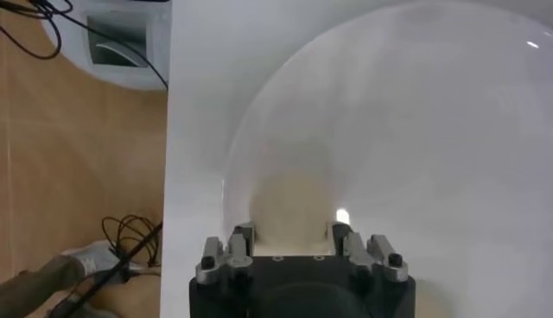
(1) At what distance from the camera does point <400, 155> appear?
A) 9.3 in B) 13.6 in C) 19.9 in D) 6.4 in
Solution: A
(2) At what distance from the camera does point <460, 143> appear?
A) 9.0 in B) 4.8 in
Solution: A
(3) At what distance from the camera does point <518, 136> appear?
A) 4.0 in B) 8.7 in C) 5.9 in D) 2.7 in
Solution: B
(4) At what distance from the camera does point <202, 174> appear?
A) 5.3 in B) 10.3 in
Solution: B
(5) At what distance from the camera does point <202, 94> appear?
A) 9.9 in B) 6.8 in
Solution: A
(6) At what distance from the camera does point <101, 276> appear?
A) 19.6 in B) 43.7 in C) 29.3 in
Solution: B
